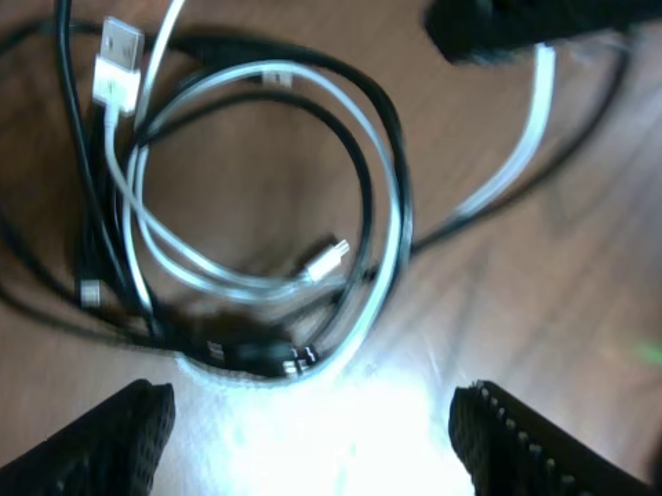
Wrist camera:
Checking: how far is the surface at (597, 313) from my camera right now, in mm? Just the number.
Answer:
280
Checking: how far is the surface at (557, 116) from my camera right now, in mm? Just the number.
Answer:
268
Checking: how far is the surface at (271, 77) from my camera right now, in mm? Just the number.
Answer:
205
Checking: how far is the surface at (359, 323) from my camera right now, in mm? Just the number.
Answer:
221
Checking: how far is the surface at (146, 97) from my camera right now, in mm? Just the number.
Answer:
186
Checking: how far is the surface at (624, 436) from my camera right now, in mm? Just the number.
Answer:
289
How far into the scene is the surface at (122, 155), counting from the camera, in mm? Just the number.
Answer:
181
